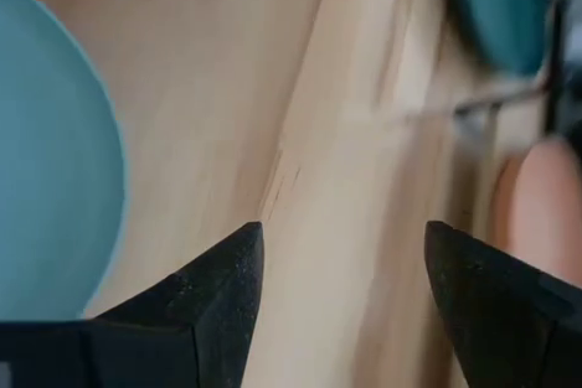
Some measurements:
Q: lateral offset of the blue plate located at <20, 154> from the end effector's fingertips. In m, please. left by 0.131
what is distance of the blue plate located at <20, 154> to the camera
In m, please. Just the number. 0.164
